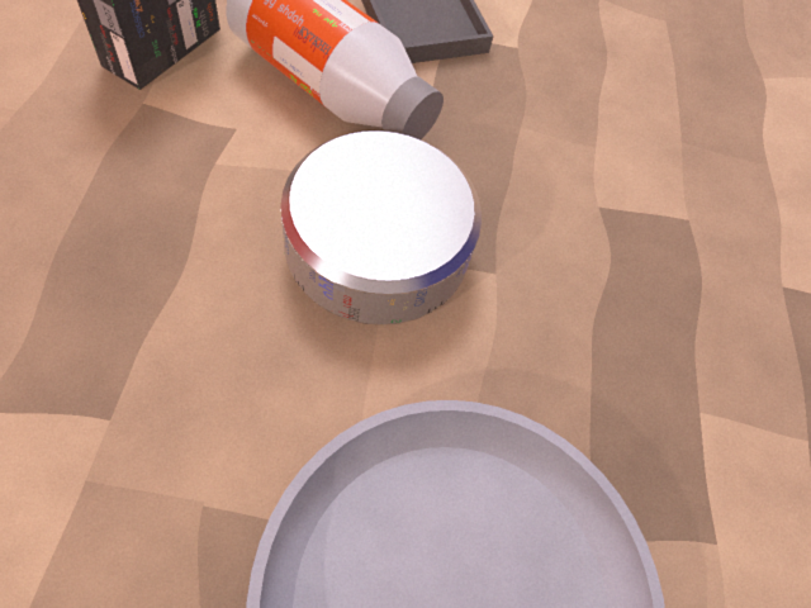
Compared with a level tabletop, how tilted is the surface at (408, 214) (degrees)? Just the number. 0
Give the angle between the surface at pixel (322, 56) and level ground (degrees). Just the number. 51
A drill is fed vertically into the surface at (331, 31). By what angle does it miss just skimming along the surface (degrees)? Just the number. 67
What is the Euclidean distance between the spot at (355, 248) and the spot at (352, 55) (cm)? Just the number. 10.1
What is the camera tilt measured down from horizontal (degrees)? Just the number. 60
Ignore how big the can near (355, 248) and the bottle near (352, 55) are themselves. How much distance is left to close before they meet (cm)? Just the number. 0.6
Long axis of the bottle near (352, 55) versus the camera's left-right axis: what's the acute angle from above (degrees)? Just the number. 43
